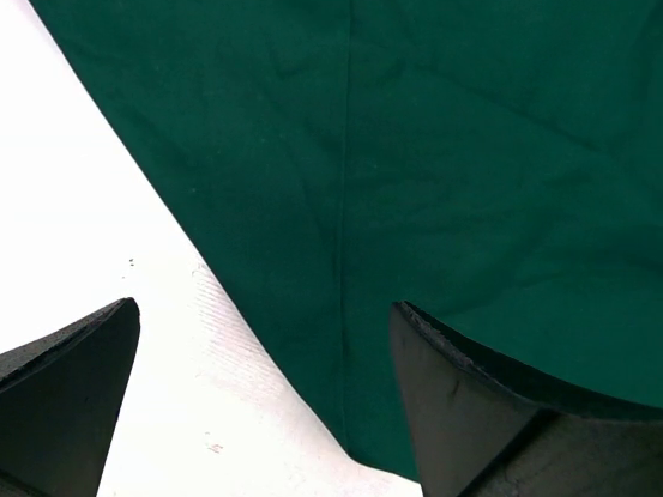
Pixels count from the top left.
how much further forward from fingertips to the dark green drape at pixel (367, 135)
about 15.2 centimetres
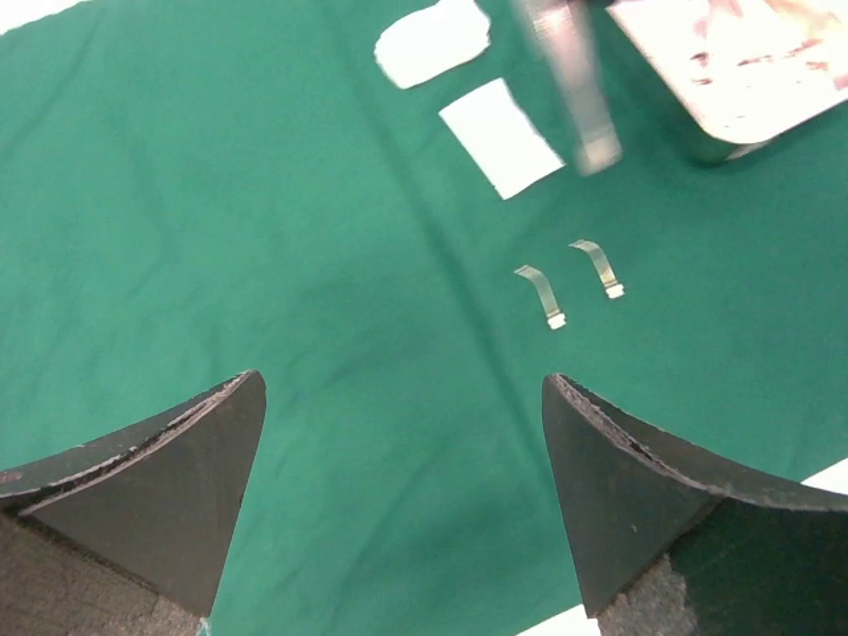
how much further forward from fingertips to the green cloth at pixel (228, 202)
about 24.0 centimetres
